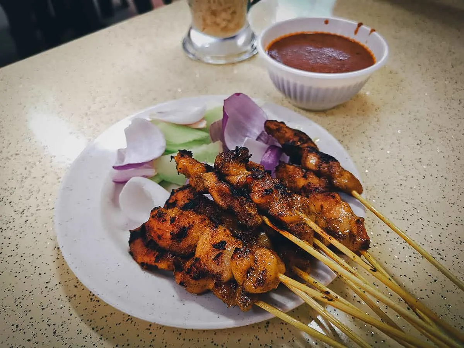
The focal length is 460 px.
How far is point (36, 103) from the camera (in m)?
0.508
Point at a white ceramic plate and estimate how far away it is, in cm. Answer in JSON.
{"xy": [110, 234], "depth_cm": 33.5}
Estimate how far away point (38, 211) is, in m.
0.386
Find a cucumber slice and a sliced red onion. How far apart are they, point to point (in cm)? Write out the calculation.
Cucumber slice: pixel (198, 154), depth ≈ 38.8 cm
Sliced red onion: pixel (180, 114), depth ≈ 40.6 cm
Gap across the image ≈ 4.0 cm
Depth gap = 40.6 − 38.8 = 1.8 cm
Straight-line distance = √(gap across the image² + depth gap²) = √(4.0² + 1.8²) = 4.4 cm
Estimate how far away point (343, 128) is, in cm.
45.1
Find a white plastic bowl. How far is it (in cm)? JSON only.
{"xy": [321, 82], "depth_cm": 41.8}
